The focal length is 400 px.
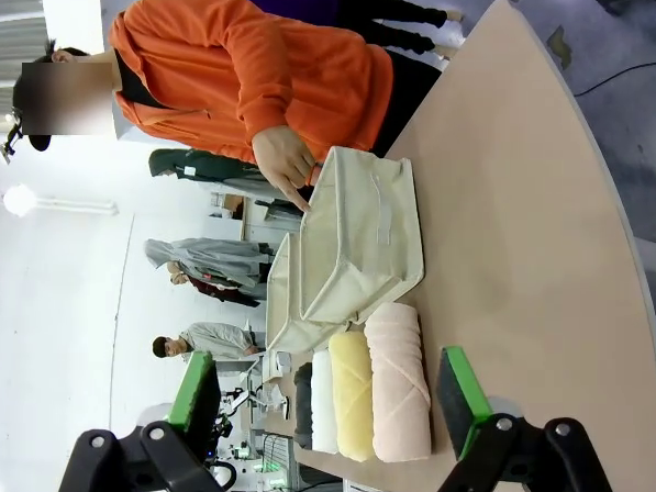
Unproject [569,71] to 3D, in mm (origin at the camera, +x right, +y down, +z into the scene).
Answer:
(843, -617, 1126)

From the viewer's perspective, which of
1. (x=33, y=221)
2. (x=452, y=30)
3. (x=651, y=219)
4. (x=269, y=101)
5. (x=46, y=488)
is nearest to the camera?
(x=269, y=101)

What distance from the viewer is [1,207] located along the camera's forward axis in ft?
13.177

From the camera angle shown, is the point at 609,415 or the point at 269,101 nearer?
the point at 609,415

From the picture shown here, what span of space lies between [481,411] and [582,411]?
260 mm

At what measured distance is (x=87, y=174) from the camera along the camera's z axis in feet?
12.816

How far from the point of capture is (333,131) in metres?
0.852

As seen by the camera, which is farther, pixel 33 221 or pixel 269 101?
pixel 33 221

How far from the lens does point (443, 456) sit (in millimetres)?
449

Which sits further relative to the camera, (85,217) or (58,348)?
(85,217)

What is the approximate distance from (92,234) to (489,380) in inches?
198.89

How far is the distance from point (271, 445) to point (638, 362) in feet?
8.358

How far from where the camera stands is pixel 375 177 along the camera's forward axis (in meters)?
0.601

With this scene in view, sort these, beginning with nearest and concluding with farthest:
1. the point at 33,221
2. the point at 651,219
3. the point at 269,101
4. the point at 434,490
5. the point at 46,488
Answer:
the point at 434,490 < the point at 269,101 < the point at 651,219 < the point at 46,488 < the point at 33,221

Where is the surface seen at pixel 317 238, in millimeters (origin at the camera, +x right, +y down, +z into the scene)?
(-23, -15, 829)

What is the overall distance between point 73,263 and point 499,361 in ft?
16.388

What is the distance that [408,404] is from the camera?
47.5 centimetres

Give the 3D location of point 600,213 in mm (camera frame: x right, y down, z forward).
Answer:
(232, -29, 285)

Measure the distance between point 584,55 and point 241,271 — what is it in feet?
7.836

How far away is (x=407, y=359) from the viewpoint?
0.509 metres

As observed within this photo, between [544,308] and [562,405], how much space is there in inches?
3.74

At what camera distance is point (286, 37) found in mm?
733

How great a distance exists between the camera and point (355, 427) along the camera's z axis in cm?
59.7
